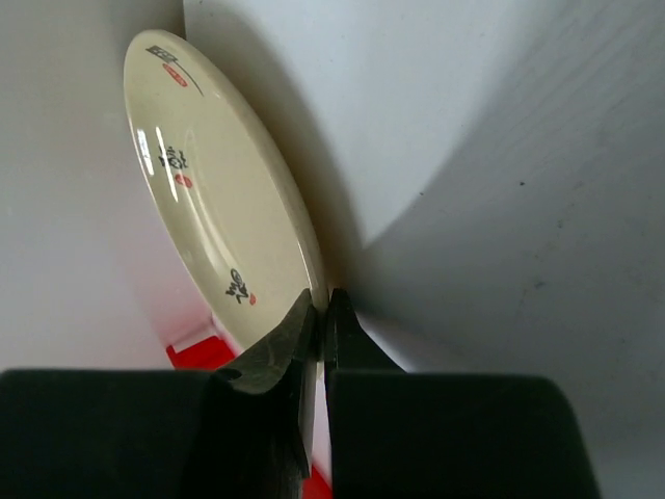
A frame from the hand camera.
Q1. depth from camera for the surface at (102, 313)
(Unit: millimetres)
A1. 375 millimetres

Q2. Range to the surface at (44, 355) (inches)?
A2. 14.9 inches

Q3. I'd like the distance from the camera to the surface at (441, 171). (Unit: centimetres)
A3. 7.4 centimetres

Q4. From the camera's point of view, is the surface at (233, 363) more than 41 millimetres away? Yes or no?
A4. Yes

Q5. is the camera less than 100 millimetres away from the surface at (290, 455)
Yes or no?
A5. Yes

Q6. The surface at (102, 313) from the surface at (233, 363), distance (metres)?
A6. 0.357 metres

